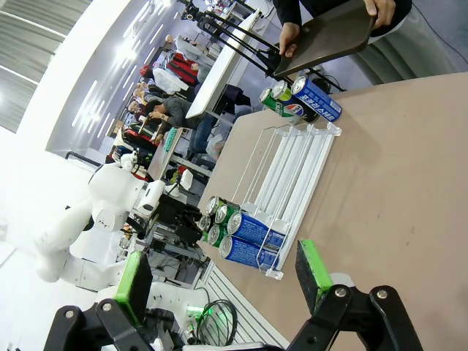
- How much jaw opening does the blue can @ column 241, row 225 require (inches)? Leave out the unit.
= 1.8
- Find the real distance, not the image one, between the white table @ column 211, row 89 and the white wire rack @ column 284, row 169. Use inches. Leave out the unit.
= 60.2
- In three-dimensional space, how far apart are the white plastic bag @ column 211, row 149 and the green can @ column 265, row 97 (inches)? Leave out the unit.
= 69.5
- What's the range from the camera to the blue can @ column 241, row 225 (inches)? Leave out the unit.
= 21.2
